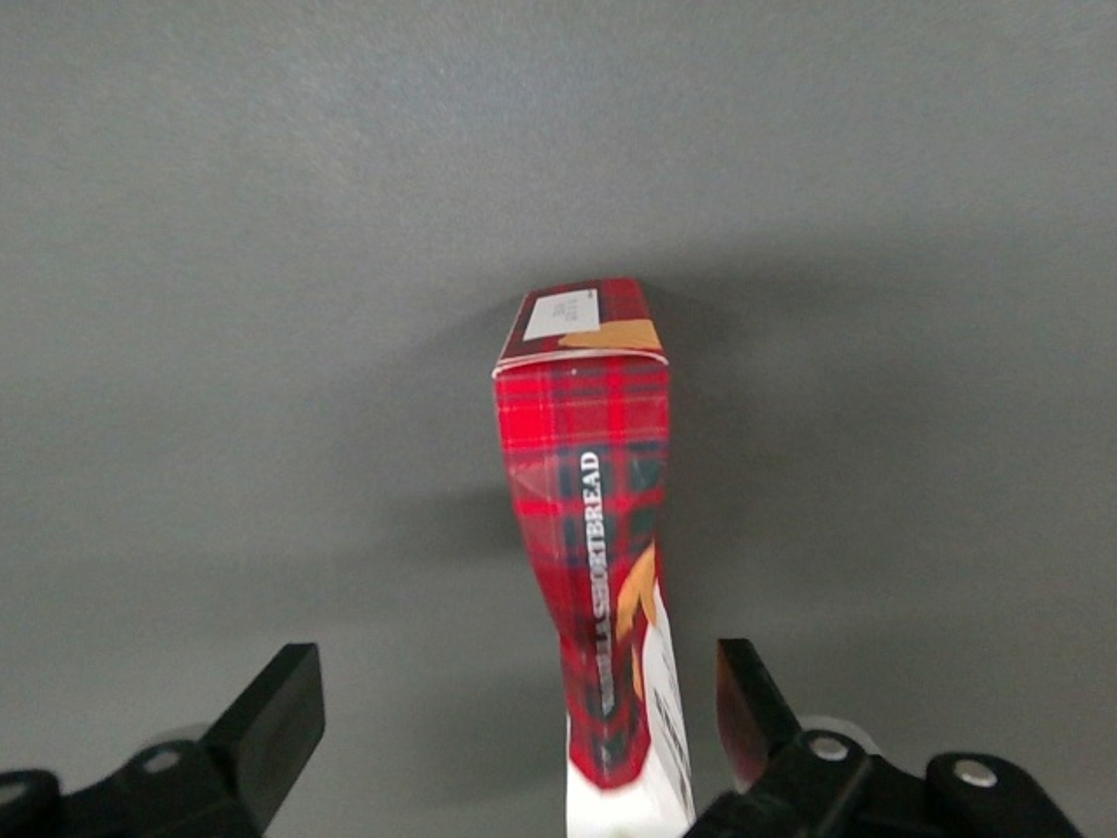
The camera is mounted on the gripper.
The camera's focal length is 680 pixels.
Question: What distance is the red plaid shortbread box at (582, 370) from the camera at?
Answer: Around 14.9 cm.

